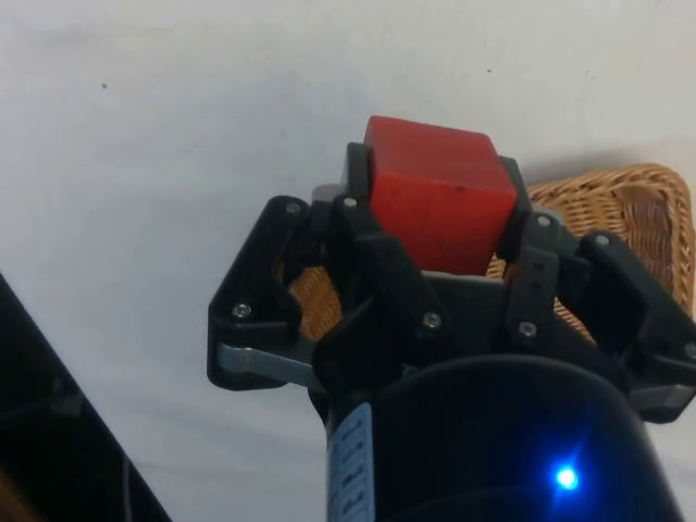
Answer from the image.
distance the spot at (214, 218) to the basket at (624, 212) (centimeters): 32.1
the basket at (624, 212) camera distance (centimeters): 50.4
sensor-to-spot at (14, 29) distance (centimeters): 46.9
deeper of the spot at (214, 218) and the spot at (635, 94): spot at (214, 218)
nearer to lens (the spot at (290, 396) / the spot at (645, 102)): spot at (645, 102)
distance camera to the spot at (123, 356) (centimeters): 63.7
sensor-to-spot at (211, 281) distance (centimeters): 58.0
